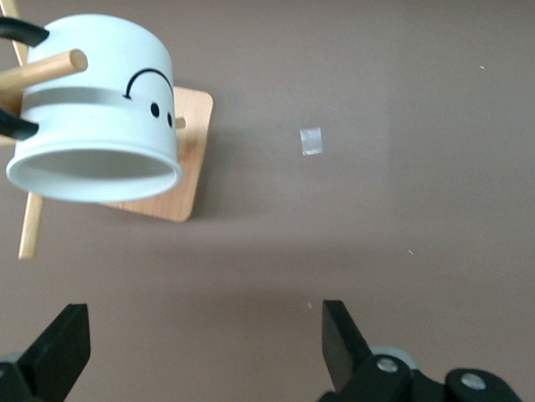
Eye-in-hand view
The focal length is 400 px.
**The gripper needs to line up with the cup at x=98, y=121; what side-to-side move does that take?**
5.6 cm left

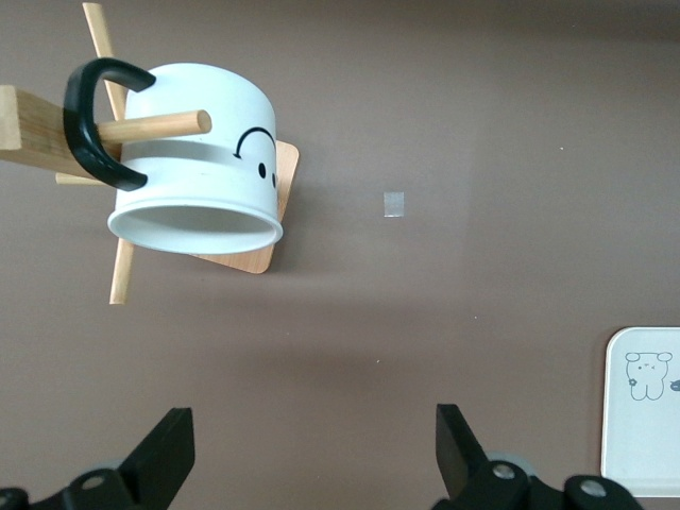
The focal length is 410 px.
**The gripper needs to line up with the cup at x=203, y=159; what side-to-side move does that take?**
6.1 cm left

